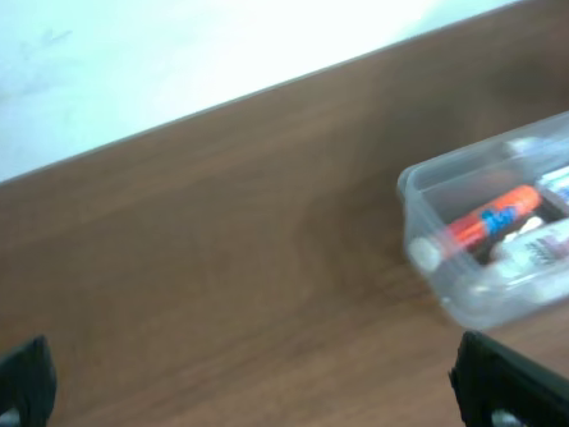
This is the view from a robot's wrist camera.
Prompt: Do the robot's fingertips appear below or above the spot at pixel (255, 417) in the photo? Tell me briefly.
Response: In the photo, the robot's fingertips are above the spot at pixel (255, 417).

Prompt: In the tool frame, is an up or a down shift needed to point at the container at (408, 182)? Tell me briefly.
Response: Move the gripper down.

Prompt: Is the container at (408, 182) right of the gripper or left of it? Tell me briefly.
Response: Looks like right.

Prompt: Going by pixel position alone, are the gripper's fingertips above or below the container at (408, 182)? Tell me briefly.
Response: The gripper's fingertips appear below the container at (408, 182) in the camera image.

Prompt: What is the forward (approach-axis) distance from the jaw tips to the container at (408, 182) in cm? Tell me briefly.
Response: 26.3 centimetres forward.

